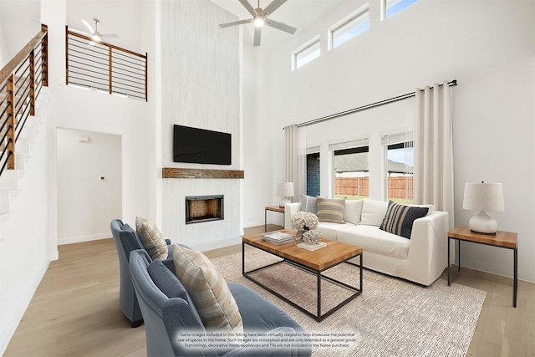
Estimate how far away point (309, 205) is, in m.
4.164
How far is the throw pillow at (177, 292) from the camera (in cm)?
99.0
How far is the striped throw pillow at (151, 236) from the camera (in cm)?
191.7
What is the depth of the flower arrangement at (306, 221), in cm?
268.6
